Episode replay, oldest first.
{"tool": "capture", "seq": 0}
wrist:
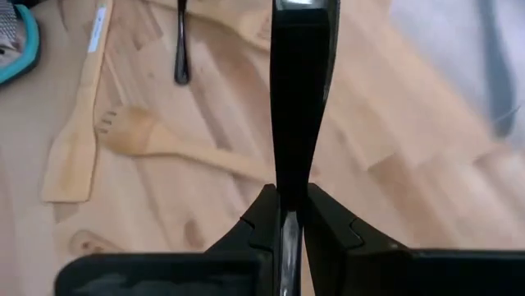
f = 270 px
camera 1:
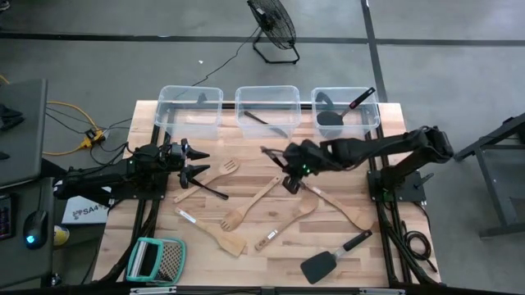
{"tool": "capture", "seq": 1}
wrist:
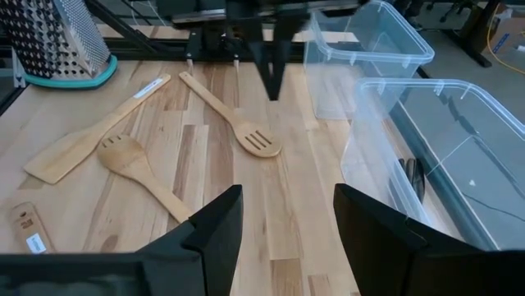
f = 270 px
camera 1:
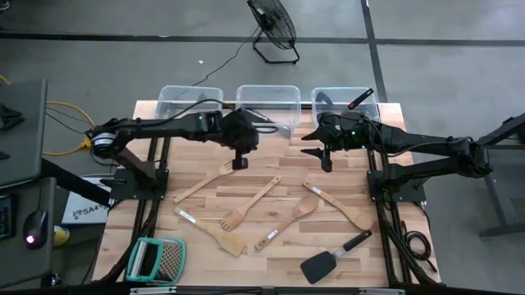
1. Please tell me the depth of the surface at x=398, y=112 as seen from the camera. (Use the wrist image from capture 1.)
approximately 53cm
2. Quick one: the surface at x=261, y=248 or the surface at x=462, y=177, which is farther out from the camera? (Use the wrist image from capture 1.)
the surface at x=462, y=177
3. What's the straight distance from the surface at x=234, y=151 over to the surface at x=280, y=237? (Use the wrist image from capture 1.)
approximately 17cm
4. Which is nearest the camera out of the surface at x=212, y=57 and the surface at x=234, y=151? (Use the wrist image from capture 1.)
the surface at x=234, y=151
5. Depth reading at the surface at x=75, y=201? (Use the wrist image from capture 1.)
approximately 37cm
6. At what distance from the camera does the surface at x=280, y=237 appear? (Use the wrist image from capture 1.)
approximately 36cm
